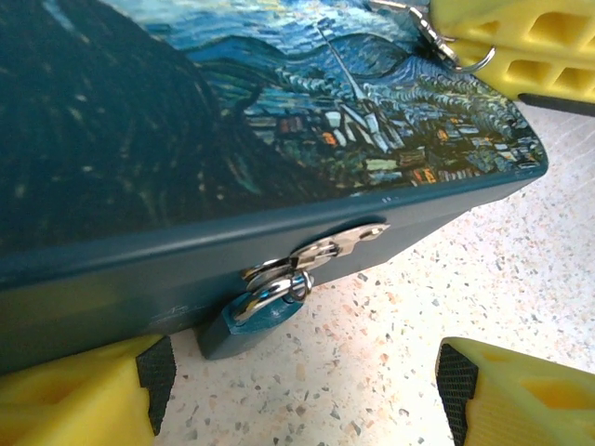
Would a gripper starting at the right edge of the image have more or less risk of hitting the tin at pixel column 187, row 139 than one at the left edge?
less
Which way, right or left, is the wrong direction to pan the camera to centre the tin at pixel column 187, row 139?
right
